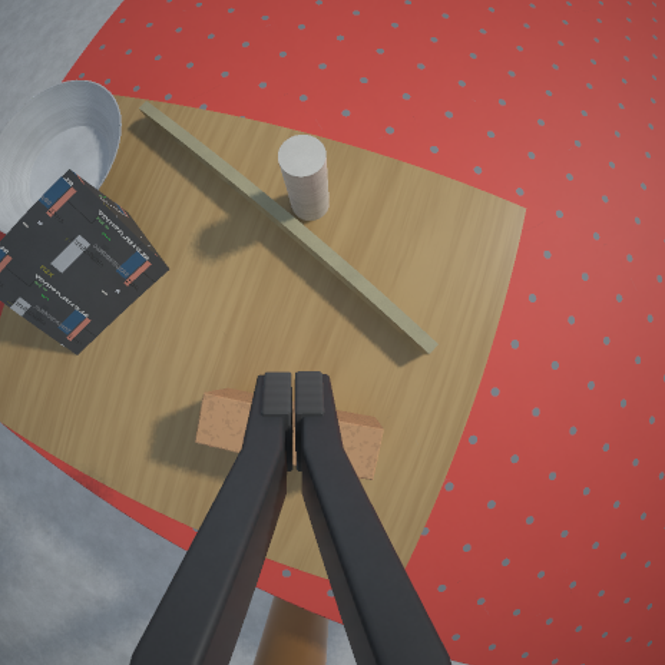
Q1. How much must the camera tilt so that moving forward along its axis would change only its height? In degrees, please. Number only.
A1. 4

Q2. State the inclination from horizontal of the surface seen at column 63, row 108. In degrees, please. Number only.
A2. 51

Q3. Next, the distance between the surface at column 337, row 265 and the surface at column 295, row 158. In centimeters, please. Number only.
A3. 8.0

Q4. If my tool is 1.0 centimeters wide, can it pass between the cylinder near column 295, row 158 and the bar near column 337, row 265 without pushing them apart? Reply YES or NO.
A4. NO.

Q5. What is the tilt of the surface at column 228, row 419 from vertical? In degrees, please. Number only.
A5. 90

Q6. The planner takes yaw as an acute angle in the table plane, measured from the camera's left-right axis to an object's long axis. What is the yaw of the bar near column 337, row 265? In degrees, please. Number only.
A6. 42

